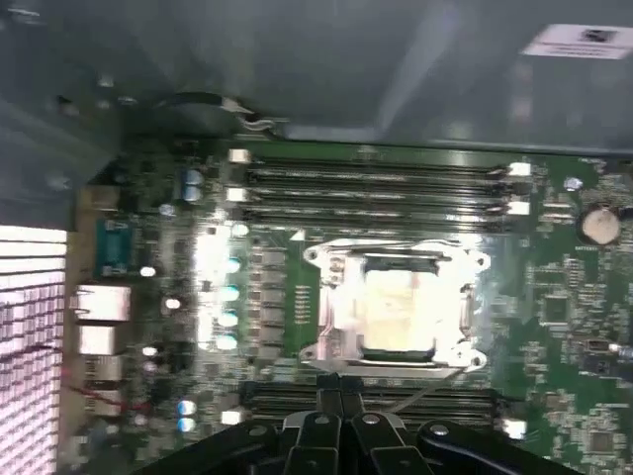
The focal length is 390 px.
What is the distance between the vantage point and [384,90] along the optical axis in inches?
6.21

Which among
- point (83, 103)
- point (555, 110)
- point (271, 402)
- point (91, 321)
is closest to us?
point (83, 103)

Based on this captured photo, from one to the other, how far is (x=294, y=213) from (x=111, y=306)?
105 mm

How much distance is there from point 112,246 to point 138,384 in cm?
7.8

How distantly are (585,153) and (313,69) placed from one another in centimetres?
17.7

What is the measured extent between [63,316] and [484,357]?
0.221 meters

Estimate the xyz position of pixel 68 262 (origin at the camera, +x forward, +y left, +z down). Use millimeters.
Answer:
(186, 119, 10)

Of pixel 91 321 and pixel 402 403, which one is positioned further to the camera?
pixel 402 403

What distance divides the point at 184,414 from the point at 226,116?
0.521 ft

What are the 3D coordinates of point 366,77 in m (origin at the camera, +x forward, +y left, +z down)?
(0.148, -0.019, -0.062)

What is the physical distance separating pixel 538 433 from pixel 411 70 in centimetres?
21.4

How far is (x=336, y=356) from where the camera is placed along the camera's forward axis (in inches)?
8.56

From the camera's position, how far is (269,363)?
22.1cm

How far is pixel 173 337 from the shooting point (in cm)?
21.9

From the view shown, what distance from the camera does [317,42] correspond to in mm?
122

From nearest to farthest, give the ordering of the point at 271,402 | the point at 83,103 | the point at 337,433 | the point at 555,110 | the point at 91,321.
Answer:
the point at 337,433 → the point at 83,103 → the point at 555,110 → the point at 91,321 → the point at 271,402

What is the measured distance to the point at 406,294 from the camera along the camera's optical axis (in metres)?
0.215

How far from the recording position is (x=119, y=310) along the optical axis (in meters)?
0.190

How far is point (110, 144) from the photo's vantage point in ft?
0.550

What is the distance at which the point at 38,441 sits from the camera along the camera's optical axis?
0.554 ft

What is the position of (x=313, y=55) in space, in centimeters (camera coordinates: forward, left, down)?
(13.2, 0.1, -6.3)

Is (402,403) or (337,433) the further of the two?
(402,403)
